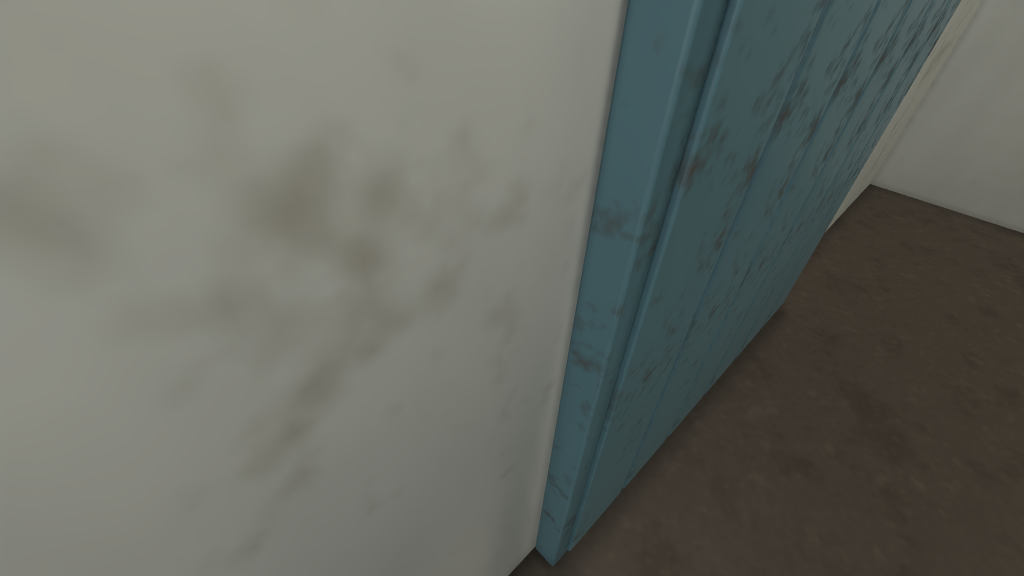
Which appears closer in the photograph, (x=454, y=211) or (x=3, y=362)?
(x=3, y=362)

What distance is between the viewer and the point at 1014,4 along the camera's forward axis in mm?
1292

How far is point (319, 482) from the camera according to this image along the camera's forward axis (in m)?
0.24

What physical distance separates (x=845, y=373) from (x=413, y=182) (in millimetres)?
1168

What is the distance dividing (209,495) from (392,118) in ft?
0.59

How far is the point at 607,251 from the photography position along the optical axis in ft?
1.01

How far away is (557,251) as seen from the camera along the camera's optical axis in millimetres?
298

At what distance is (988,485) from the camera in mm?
810

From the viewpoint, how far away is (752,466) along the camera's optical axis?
825 mm

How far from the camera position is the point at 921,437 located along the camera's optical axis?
88.2cm

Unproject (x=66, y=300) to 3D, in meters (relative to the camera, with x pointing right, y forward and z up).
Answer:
(-0.124, 0.123, -0.003)

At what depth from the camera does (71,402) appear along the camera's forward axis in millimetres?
136

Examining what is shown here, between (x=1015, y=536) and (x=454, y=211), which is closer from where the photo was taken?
(x=454, y=211)

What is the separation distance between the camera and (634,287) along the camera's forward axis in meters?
0.32

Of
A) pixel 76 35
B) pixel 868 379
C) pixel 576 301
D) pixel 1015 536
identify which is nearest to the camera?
pixel 76 35

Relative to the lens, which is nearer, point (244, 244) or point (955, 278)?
point (244, 244)

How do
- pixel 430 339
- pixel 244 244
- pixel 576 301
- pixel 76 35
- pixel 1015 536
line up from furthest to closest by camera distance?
pixel 1015 536
pixel 576 301
pixel 430 339
pixel 244 244
pixel 76 35

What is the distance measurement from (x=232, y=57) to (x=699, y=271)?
0.37 meters

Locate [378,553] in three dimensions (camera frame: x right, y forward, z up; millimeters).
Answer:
(-101, 334, -202)

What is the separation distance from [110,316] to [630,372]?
36.0 centimetres

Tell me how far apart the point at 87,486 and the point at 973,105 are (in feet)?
7.22

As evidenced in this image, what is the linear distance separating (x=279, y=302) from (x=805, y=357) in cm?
117.5

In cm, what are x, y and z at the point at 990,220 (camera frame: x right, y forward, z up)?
(166.4, 152.8, 23.5)
